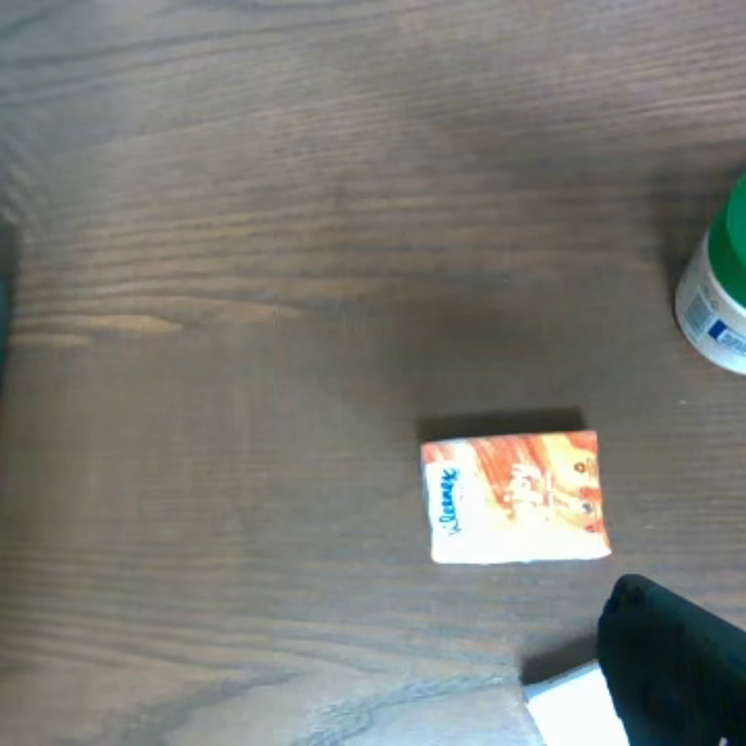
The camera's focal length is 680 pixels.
[INFO] lateral correction for the orange packet seen at column 514, row 500: Right.
[INFO] axial distance tip to the orange packet seen at column 514, row 500: 15.8 cm.
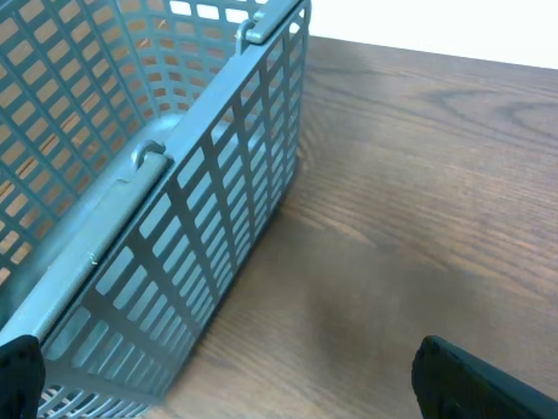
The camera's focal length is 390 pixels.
[INFO] lateral correction for the basket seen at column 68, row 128: Left.
[INFO] axial distance tip to the basket: 38.2 cm.
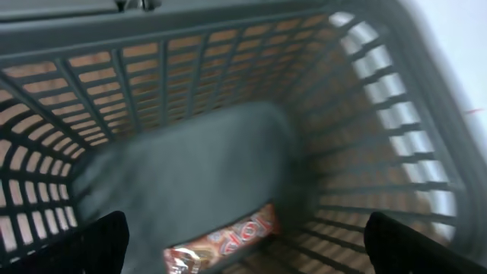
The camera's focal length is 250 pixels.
[INFO] lateral correction for the glossy red snack pack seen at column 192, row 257: Left.
[INFO] axial distance tip to the basket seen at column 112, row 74: 13.8 cm.
